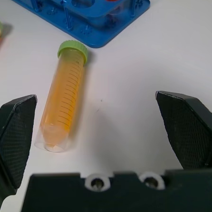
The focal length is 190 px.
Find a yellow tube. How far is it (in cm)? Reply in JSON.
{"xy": [63, 97], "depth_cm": 17.3}
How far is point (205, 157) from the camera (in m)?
0.064
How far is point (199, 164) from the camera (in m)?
0.067
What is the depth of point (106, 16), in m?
0.256
